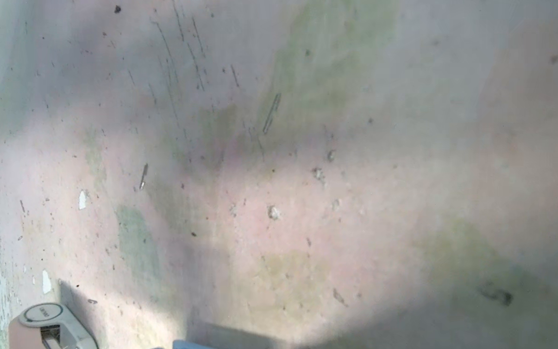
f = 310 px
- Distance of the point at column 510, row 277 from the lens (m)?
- ~0.062 m.
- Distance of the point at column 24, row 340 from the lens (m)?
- ~0.177 m.
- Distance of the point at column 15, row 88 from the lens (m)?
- ~0.263 m.
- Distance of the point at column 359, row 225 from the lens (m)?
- ~0.081 m.
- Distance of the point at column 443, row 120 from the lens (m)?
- ~0.071 m.
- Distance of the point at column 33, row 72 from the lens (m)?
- ~0.234 m.
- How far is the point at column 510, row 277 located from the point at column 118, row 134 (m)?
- ~0.165 m.
